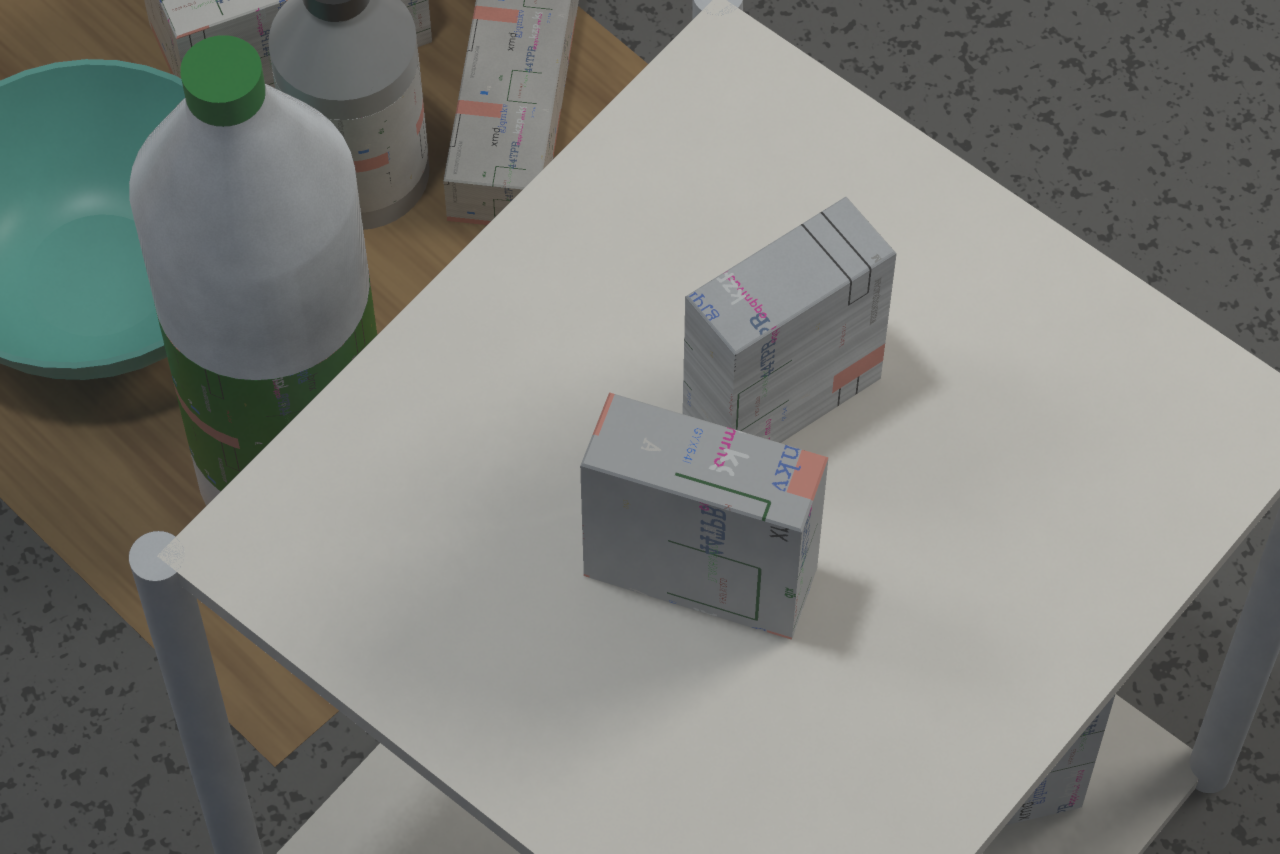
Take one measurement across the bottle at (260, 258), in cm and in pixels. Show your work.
Actual size: about 8.6 cm
Edge pixels: (150, 285), (363, 234)
Size in the image = sqrt((363 - 150)^2 + (285 - 234)^2) = 219 px
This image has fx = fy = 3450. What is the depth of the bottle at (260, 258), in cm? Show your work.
Distance from the camera = focal length * actual size / size in the image = 3450 * 8.6 / 219 = 135.5 cm
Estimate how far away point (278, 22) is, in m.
1.519
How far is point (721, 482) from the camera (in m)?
1.088
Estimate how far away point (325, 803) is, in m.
1.454
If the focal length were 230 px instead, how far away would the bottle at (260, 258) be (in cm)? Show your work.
Distance from the camera = focal length * actual size / size in the image = 230 * 8.6 / 219 = 9.0 cm
